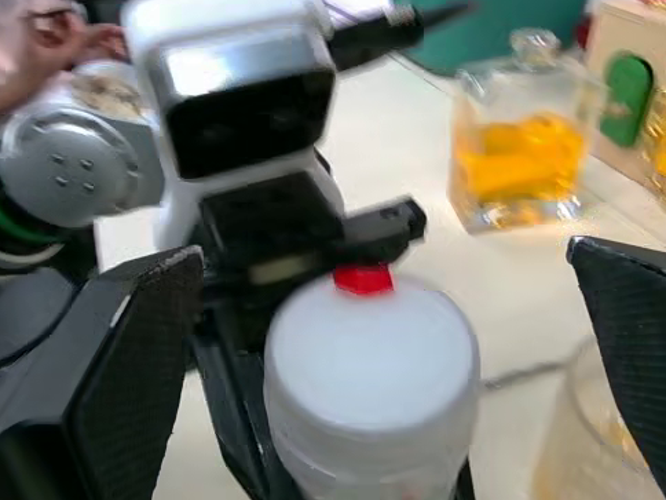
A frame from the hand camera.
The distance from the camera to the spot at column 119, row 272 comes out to 3.2 inches.
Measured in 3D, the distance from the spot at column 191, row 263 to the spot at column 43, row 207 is 7.1 inches.
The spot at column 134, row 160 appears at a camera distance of 9.0 inches.
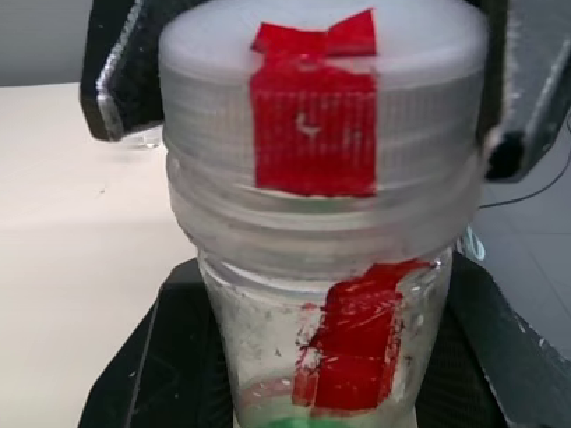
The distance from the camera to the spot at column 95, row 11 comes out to 2.3 inches.
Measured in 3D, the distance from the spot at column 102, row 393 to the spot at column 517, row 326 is 1.9 inches.
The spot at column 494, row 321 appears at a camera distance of 2.6 inches.
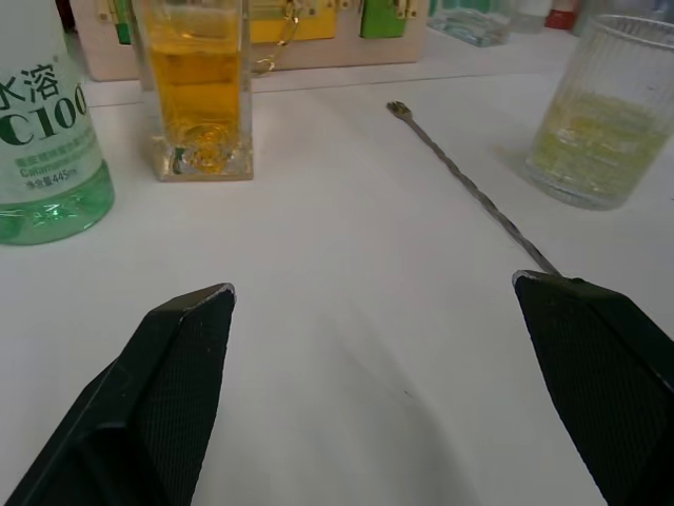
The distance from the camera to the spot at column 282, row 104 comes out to 13.1 inches.
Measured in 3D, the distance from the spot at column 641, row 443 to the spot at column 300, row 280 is 5.7 inches.
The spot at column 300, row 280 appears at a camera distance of 7.5 inches.
